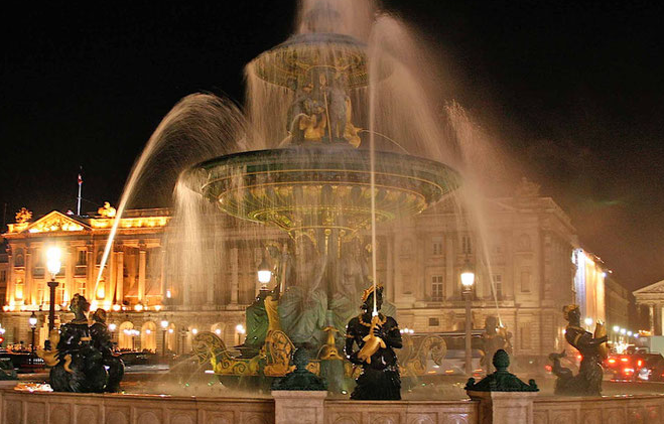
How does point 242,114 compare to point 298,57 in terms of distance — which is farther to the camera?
point 242,114

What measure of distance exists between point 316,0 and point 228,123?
534 cm

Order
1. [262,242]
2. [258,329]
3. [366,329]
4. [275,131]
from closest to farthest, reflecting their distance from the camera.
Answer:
[366,329] → [258,329] → [275,131] → [262,242]

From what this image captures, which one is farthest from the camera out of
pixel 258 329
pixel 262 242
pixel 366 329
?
pixel 262 242

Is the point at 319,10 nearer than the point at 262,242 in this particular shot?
Yes

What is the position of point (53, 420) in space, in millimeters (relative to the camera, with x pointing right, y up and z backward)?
(-3323, -2492, -10984)

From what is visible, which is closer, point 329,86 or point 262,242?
point 329,86

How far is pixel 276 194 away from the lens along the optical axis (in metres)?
15.6

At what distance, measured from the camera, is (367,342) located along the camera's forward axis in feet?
35.9

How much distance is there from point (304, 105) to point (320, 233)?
2323 mm

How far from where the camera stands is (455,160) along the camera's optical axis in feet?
96.4

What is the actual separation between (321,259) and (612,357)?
30758 mm

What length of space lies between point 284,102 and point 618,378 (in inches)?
779

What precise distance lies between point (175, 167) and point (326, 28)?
18.0 m

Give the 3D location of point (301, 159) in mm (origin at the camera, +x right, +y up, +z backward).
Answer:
(-483, 837, -14710)

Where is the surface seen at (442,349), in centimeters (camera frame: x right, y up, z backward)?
(201, -250, -1673)

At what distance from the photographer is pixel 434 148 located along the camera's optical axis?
2089cm

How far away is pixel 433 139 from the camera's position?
2042 centimetres

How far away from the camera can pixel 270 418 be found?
9.84 meters

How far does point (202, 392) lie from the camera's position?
54.1 feet

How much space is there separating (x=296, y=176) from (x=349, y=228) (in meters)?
1.66

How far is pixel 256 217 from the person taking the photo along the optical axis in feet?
55.5

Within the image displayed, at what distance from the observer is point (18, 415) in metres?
11.4
